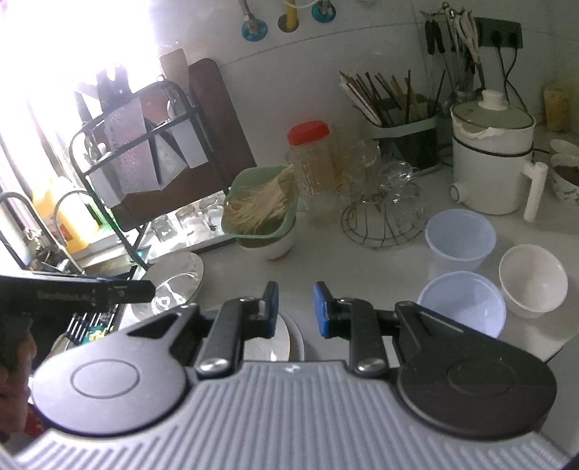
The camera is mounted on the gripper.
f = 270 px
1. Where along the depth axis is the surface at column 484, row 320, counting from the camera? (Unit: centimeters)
roughly 26 cm
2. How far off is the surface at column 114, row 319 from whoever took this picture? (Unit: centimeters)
roughly 50 cm
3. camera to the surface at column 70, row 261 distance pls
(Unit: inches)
roughly 25 in
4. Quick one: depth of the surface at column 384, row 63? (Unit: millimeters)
roughly 518 mm
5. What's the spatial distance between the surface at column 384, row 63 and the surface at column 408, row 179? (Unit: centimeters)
roughly 35 cm
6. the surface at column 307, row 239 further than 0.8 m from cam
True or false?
false
